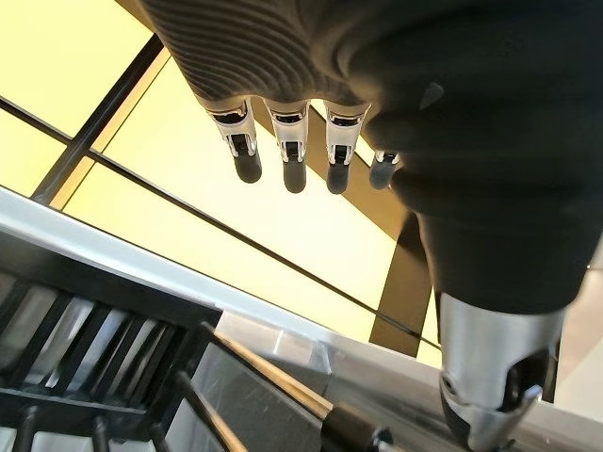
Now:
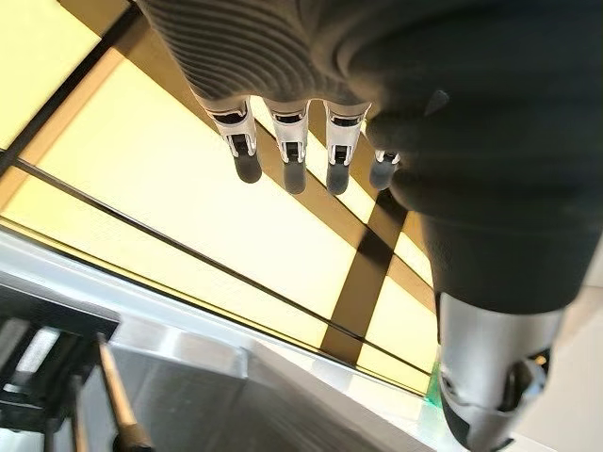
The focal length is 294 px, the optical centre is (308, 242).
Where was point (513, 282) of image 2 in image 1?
on the gripper
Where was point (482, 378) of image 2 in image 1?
on the gripper
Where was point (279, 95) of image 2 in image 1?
on the gripper
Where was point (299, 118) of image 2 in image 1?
on the gripper
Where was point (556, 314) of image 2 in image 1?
on the gripper
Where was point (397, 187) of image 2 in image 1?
on the gripper
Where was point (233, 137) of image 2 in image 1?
on the gripper
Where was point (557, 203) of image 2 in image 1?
on the gripper
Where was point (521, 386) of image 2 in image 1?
on the gripper
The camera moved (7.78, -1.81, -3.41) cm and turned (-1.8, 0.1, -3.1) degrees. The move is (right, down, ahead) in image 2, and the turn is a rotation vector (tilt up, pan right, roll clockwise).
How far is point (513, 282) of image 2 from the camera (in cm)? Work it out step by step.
Match in image 1: it moves with the camera, so can't triangulate
Estimated depth ~ 6.2 cm
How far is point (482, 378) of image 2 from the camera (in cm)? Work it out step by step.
Match in image 1: it moves with the camera, so can't triangulate
Estimated depth ~ 7.9 cm
